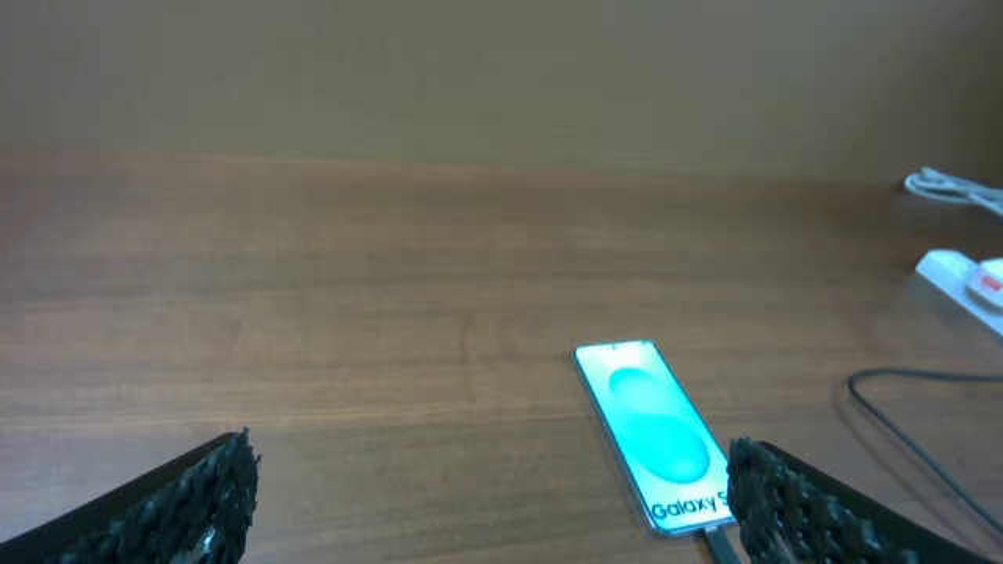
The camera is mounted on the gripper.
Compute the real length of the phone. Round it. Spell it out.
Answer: Fourteen centimetres.
